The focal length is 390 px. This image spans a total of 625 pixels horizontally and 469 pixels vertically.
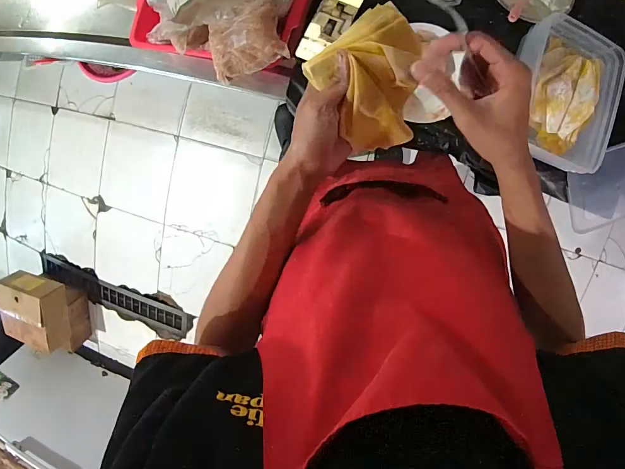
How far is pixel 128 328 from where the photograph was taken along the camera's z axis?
5.985ft

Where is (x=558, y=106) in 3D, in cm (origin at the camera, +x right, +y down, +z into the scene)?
(37.5, -20.3, 49.3)

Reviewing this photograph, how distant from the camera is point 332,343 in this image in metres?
0.271

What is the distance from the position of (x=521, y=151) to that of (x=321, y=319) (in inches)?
9.11

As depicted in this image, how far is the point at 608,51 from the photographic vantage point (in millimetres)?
468

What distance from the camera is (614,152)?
0.576m

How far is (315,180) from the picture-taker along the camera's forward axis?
40.4 centimetres

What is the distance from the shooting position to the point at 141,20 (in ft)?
1.844

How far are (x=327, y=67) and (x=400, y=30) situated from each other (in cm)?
8.3

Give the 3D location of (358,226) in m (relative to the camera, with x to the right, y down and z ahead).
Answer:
(0.046, -0.008, 0.387)

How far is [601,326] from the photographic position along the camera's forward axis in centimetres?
163.0

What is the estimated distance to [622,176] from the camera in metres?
0.590

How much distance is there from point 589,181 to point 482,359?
593 mm

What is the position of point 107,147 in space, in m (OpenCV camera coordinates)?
(-0.984, -0.398, 1.628)

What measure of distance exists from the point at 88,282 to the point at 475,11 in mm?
2027

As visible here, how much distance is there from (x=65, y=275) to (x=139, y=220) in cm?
65.2

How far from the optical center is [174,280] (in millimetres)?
1729
